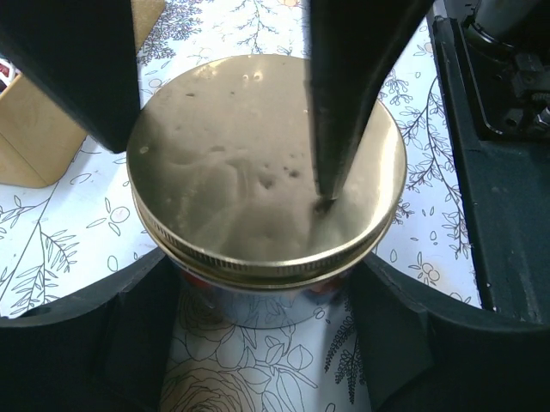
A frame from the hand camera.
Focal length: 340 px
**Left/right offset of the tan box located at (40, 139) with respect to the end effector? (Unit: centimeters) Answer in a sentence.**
The side-to-side move that centers the gripper on the tan box located at (40, 139) is 10.7 centimeters to the left.

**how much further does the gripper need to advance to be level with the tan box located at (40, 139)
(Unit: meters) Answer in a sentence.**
Counting only the direction the gripper points, the tan box located at (40, 139) is ahead of the jaw tips by 0.044 meters.

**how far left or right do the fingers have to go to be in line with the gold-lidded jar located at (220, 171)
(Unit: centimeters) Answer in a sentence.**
The off-center distance of the gold-lidded jar located at (220, 171) from the gripper centerline is 1.2 centimeters to the left.

